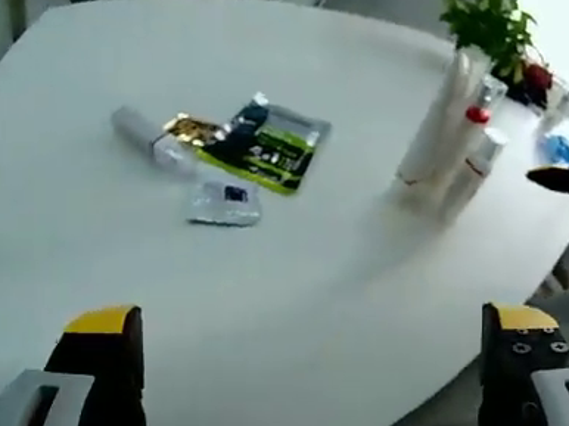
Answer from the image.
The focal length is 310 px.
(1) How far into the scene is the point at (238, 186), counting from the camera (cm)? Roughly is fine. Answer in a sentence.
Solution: In camera coordinates, the point at (238, 186) has a depth of 31 centimeters.
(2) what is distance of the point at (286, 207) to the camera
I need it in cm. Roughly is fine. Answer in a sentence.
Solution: From the look of it, the point at (286, 207) is 30 centimeters from the camera.
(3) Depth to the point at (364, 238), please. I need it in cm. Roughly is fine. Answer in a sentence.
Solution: Measured from the camera, the point at (364, 238) is 30 centimeters away.
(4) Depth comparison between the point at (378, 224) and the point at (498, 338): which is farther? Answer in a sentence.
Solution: Given the point at (378, 224) and the point at (498, 338), the farther one from the lens is the point at (378, 224).
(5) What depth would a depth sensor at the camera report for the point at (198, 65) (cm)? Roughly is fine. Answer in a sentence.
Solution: In camera coordinates, the point at (198, 65) has a depth of 47 centimeters.
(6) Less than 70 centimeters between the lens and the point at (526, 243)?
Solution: Yes.
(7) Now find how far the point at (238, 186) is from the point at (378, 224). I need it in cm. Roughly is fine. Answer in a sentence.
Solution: Measured in 3D, the distance from the point at (378, 224) to the point at (238, 186) is 15 centimeters.
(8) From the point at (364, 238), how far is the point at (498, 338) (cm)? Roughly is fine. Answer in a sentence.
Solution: The point at (364, 238) and the point at (498, 338) sit about 23 centimeters from each other.
